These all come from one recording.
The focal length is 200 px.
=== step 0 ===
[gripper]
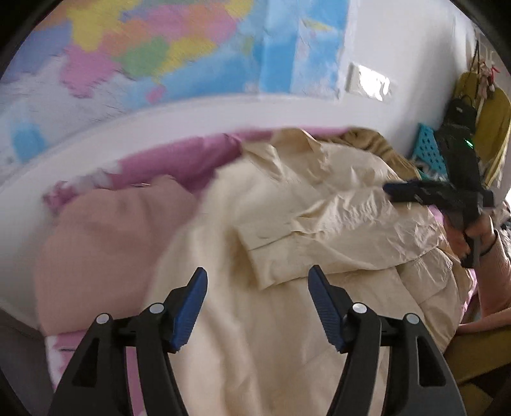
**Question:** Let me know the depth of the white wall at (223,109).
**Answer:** 12.6 inches

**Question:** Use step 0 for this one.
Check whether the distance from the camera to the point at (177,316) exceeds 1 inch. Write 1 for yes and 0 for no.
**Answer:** 1

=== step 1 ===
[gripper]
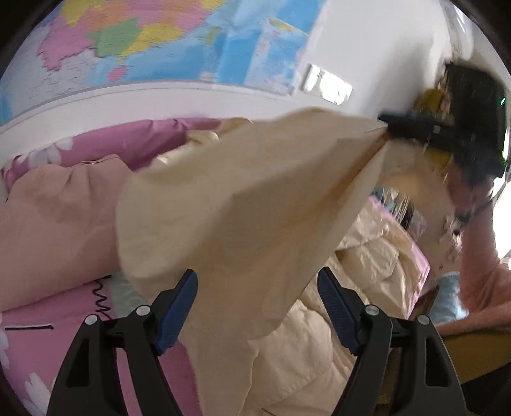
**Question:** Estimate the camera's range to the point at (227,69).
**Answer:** 12.2 inches

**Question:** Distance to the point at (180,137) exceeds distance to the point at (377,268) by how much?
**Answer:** 4.3 inches

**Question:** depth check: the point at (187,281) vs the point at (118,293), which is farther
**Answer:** The point at (118,293)

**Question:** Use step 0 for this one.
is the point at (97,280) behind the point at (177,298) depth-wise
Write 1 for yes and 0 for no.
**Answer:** 1

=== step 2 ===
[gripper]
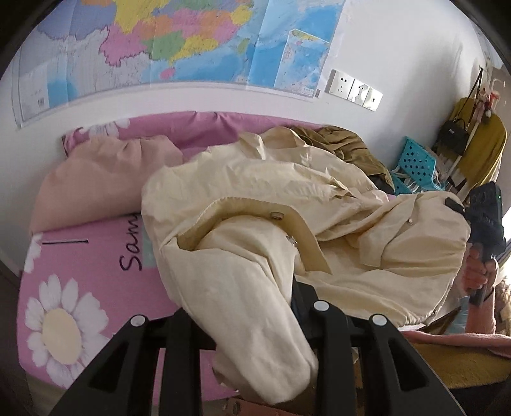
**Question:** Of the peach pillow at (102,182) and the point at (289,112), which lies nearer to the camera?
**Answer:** The peach pillow at (102,182)

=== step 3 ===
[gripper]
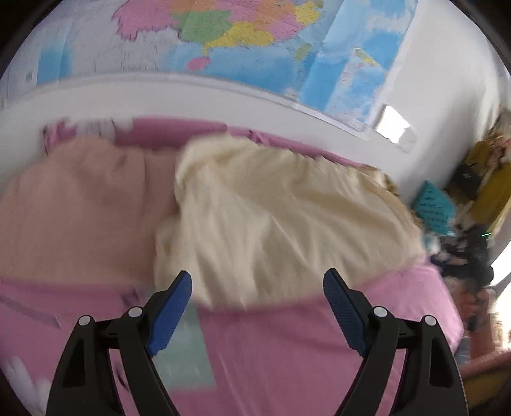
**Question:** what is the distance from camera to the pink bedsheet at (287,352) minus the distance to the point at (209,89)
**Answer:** -4.3 inches

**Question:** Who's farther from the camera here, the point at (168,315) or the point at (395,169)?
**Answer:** The point at (395,169)

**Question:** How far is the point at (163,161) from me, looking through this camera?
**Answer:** 10.3 inches

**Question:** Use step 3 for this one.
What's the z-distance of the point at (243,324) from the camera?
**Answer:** 7.5 inches

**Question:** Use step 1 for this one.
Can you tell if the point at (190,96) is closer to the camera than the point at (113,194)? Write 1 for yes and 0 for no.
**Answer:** 0

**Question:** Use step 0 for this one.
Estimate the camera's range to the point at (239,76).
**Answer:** 11.2 inches

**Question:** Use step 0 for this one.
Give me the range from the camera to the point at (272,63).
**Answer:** 11.2 inches

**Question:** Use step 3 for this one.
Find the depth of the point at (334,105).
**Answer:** 14.3 inches

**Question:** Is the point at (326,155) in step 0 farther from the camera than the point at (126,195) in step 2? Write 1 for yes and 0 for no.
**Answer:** 1

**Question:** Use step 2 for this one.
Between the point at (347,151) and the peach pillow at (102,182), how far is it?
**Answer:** 24.0 inches

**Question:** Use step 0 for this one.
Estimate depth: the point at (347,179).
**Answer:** 11.3 inches

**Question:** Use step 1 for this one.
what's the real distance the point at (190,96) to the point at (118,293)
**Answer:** 14.1 inches

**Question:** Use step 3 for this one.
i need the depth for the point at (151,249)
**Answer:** 6.6 inches

